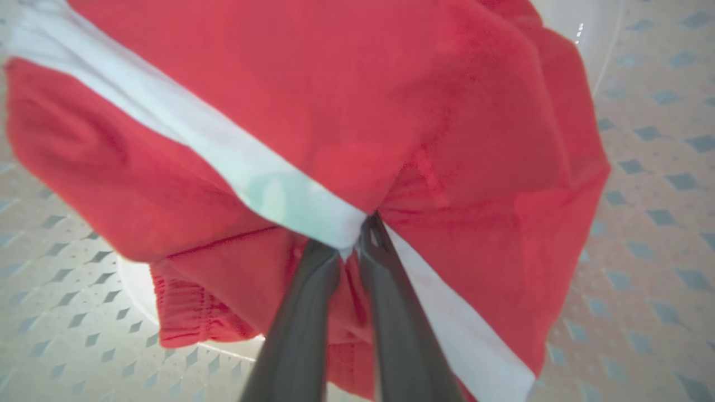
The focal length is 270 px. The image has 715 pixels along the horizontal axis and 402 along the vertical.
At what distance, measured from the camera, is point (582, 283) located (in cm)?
16.5

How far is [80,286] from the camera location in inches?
4.91

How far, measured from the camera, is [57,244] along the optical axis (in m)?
0.114

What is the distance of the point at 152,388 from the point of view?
0.403ft

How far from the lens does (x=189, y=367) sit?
137 millimetres

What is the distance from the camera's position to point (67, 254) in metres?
0.119

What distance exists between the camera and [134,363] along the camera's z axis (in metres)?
0.127

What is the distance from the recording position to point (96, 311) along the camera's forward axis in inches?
5.04

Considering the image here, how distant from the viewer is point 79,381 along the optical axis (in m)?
0.110

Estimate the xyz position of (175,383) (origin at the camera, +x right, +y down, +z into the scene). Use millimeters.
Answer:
(-90, 95, 129)
